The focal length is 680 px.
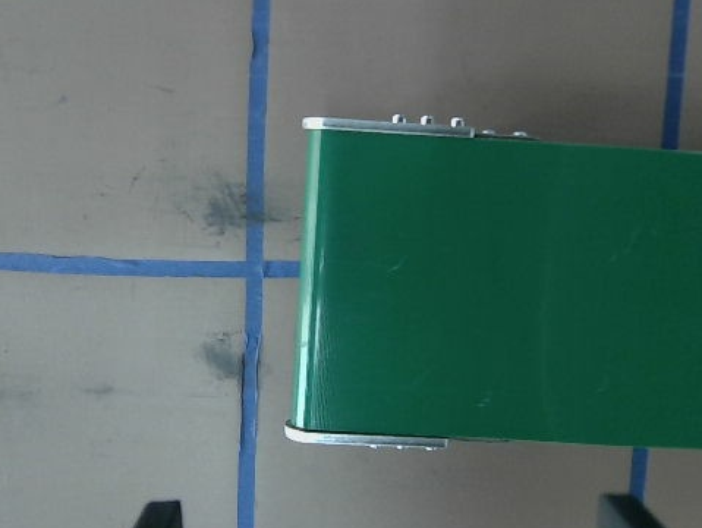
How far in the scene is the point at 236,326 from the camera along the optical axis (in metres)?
0.411

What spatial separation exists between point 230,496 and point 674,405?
0.858 feet

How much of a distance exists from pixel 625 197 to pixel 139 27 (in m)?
0.285

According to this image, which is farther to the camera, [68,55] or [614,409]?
[68,55]

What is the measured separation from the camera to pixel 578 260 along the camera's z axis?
34.3 centimetres

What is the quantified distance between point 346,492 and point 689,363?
8.33 inches

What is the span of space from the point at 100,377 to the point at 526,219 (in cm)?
26.7

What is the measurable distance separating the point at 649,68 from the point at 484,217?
15.9 centimetres

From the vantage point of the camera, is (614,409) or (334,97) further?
(334,97)

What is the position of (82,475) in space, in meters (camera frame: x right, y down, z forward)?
(-0.167, 0.132, 0.417)

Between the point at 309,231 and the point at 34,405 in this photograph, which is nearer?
the point at 309,231

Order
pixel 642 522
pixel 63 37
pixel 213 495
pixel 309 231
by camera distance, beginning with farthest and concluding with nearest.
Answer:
pixel 213 495 > pixel 63 37 > pixel 309 231 > pixel 642 522

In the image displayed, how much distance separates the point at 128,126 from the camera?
397 millimetres

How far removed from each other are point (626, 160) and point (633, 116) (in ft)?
0.268

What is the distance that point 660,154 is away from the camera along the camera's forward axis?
0.342m

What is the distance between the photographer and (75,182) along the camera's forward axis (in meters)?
0.399

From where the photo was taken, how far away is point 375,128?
0.332 m

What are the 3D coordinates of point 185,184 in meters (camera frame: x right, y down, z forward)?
(-0.099, -0.048, 0.402)

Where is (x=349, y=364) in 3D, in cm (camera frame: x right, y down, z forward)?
(-0.1, 5.1, 34.2)

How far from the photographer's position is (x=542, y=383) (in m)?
0.347

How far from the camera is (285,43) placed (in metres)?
0.396

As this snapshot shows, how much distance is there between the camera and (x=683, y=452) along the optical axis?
0.429m

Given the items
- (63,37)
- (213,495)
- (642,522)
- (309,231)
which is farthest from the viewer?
(213,495)
